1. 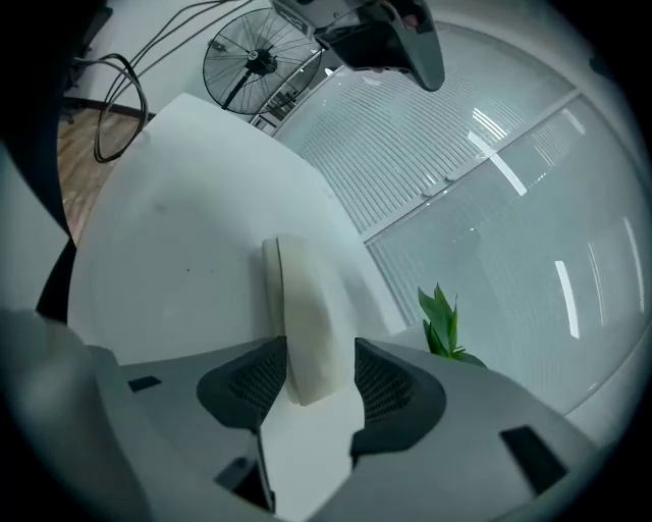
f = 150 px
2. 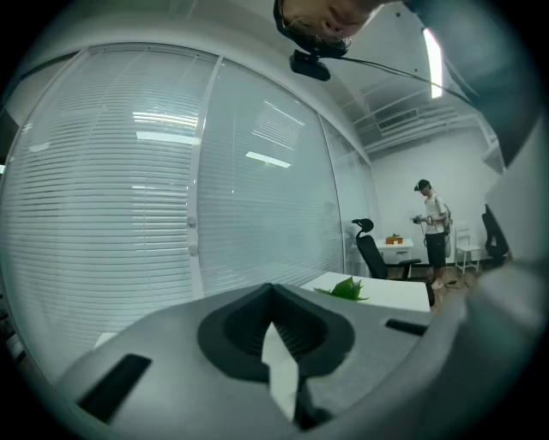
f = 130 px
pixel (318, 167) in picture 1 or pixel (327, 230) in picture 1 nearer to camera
pixel (327, 230) in picture 1

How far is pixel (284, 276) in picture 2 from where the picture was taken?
about 62.4 centimetres

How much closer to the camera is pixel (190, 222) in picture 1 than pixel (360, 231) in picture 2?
100.8 centimetres

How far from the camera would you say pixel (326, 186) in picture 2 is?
about 96.8 centimetres

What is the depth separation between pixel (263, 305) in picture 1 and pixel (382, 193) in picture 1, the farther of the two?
about 38.6 centimetres

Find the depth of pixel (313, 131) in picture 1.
about 74.9 centimetres

